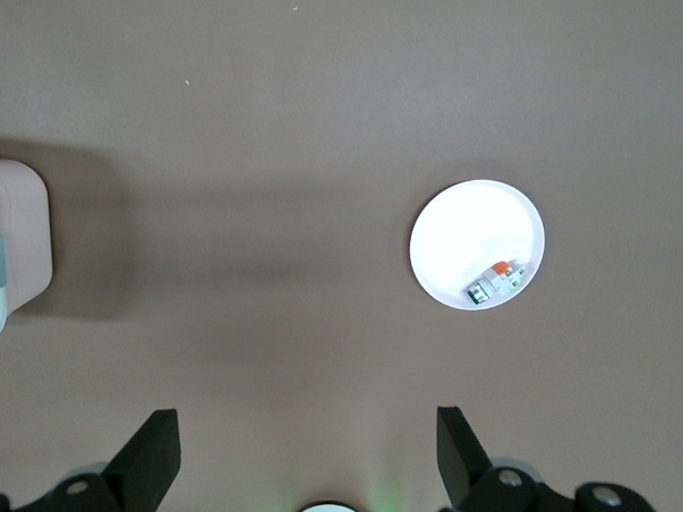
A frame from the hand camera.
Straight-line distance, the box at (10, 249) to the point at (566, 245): 72 centimeters.
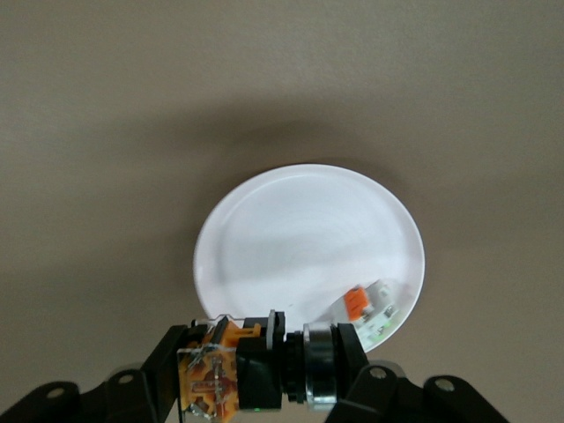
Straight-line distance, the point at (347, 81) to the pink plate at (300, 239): 13 centimeters.
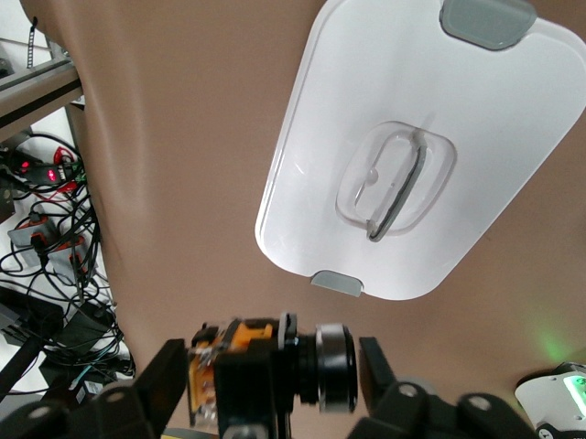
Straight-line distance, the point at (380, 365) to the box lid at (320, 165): 24 centimeters.
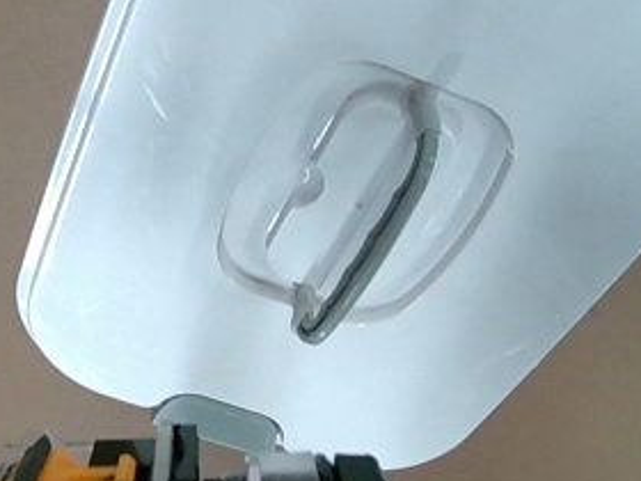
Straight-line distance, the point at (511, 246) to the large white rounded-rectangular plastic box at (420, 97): 9 centimeters.
